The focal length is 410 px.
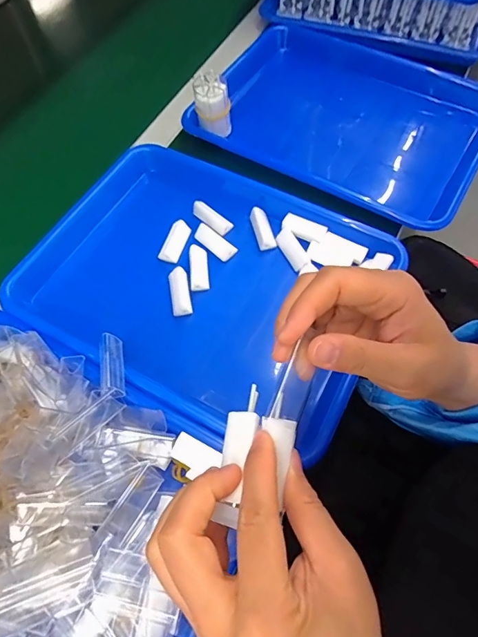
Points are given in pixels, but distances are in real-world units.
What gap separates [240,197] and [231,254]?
0.07m

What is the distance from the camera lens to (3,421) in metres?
0.32

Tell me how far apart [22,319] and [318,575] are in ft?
1.06

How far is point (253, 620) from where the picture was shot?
153 millimetres

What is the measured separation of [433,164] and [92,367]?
44.9 centimetres

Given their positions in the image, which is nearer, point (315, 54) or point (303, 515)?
point (303, 515)

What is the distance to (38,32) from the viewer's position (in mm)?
1406

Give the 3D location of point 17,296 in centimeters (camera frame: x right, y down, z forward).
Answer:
(-20.9, -2.1, 38.6)

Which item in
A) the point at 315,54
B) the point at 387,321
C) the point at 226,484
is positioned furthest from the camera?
the point at 315,54

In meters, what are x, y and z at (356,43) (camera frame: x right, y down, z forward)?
(0.159, -0.369, 0.546)

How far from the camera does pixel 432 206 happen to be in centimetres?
46.9

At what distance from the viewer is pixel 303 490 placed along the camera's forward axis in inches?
8.01

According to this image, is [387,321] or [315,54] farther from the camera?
[315,54]

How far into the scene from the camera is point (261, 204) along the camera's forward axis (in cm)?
44.4

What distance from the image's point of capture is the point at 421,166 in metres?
0.49

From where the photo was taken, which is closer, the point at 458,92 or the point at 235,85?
the point at 458,92

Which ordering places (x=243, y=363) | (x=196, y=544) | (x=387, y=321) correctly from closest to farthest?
(x=196, y=544)
(x=387, y=321)
(x=243, y=363)

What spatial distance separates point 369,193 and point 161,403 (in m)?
0.34

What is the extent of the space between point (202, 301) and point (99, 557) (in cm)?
22.7

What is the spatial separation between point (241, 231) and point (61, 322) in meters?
0.20

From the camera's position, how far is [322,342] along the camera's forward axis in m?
0.21

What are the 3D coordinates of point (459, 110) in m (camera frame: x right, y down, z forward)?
(0.284, -0.268, 0.522)

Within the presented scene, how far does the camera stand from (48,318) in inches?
15.02
